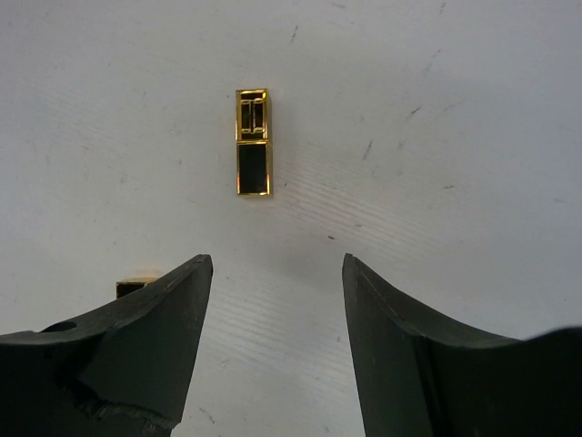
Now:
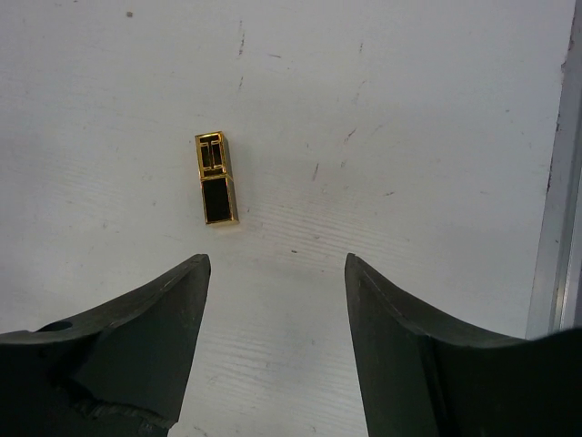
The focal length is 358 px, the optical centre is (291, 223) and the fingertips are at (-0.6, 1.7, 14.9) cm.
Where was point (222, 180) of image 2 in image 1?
[261, 147]
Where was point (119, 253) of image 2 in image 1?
[136, 213]
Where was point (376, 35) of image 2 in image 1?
out of view
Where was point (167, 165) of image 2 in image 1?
[199, 120]
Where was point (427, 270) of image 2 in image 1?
[477, 279]
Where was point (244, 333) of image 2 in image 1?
[264, 319]
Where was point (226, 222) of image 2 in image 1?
[260, 195]
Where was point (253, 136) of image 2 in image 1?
[301, 98]
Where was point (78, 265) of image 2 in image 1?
[91, 220]
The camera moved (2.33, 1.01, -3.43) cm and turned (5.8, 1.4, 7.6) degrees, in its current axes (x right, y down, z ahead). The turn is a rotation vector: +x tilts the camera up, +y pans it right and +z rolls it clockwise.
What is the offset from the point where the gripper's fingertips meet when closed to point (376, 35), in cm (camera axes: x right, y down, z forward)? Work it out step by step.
Same point in image 1: out of view, so can't triangulate
Depth ~ 31.0 cm
Right of the camera ~ 7.4 cm
Down from the camera ~ -16.6 cm
Offset = (right, down, depth) - fingertips = (7.4, -16.6, 31.0) - (-0.6, 1.7, 14.9) = (8.0, -18.3, 16.1) cm
Would the fingertips close on that exact spot? no
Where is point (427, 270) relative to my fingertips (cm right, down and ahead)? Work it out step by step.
Same point in image 1: (477, 279)
Lens distortion: small
Corrected for the turn = (477, 279) rotated by (-5.8, -1.4, -7.6) degrees = (477, 291)
Parallax in x = 477 - 427 = 50 px
Pixels from centre = 477 - 291 = 186 px
Depth = (focal length * move right - pixels from centre * move ahead) / parallax = (358 * 2.33 - 186 * (-3.43)) / 50 = (834.14 - (-637.98)) / 50 = 1472.12 / 50 = 29.4 cm
Right of the camera = (x - centre x) * depth / focal length = (427 - 291) * 29.4 / 358 = 11.2 cm
Down from the camera = (y - centre y) * depth / focal length = (270 - 223) * 29.4 / 358 = 3.9 cm
Offset = (right, down, depth) - fingertips = (11.2, 3.9, 29.4) - (-0.6, 1.7, 14.9) = (11.8, 2.2, 14.5) cm
Would the fingertips close on that exact spot? no
